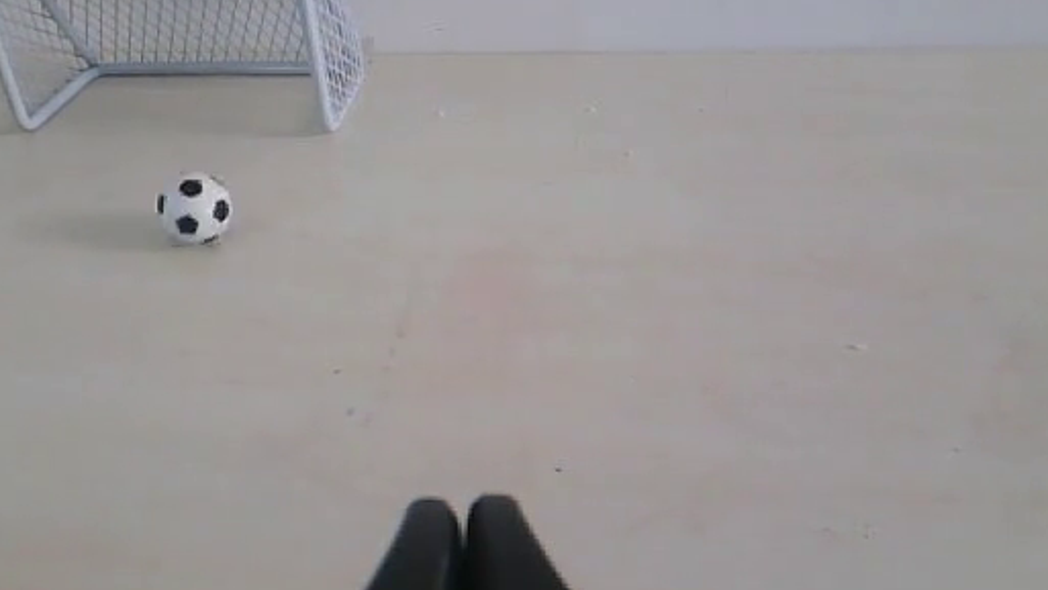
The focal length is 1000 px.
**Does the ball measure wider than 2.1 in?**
Nope.

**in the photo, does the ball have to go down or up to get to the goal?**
up

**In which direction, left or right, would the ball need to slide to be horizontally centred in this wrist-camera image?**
right

